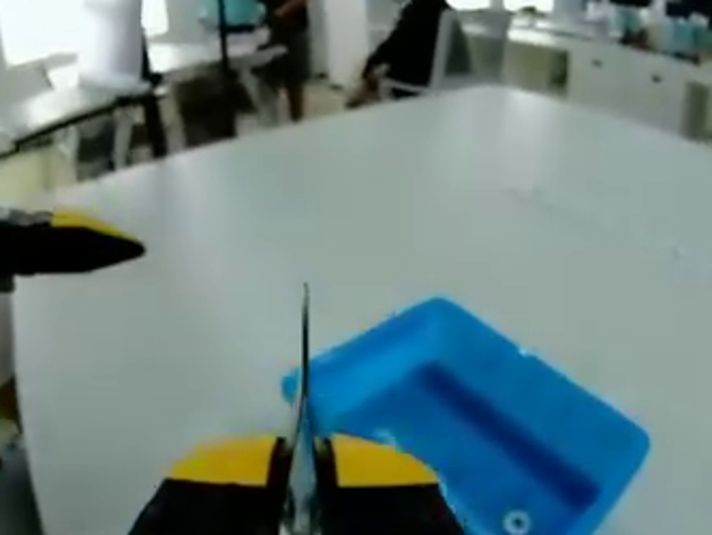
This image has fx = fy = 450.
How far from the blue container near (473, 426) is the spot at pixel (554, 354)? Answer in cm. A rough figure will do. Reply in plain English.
As the crow flies, the spot at pixel (554, 354) to the blue container near (473, 426) is 10 cm.

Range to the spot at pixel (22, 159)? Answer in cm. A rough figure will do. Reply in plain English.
The spot at pixel (22, 159) lies at roughly 298 cm from the camera.

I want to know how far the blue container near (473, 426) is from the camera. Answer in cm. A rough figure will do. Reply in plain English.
The camera sees the blue container near (473, 426) at a depth of 27 cm.

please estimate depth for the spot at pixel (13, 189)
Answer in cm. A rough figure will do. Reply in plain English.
The depth of the spot at pixel (13, 189) is 244 cm.

